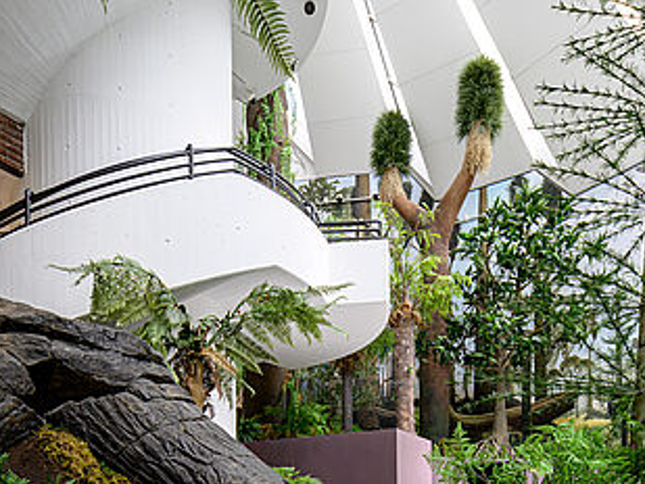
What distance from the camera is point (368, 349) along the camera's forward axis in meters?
15.6

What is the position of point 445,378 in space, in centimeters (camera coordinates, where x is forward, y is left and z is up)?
(1774, -246, -272)

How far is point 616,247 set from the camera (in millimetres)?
20529

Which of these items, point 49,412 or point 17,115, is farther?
point 17,115

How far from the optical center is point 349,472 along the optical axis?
39.3 ft

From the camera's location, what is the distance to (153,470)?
348 centimetres

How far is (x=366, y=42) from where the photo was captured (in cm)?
1831

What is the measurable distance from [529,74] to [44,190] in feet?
38.8

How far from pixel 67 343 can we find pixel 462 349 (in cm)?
1399

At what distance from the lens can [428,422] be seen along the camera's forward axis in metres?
17.5

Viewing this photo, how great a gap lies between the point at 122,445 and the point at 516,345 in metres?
12.9

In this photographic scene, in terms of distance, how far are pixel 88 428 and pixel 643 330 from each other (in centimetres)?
240

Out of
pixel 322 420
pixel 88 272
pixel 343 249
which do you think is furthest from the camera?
pixel 322 420

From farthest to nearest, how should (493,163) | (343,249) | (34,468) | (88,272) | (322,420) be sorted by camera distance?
1. (493,163)
2. (322,420)
3. (343,249)
4. (88,272)
5. (34,468)

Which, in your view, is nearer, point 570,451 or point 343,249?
point 570,451

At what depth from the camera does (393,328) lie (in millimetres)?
15099

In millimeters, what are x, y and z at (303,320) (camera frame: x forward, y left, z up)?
(7628, 155, -664)

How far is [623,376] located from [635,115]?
1.23 meters

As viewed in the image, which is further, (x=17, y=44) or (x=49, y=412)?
(x=17, y=44)

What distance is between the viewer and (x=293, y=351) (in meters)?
12.0

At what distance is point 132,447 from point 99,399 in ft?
0.75

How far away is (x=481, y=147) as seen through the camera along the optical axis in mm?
14925

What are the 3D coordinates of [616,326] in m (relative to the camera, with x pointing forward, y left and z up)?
(4.25, -1.42, -0.41)
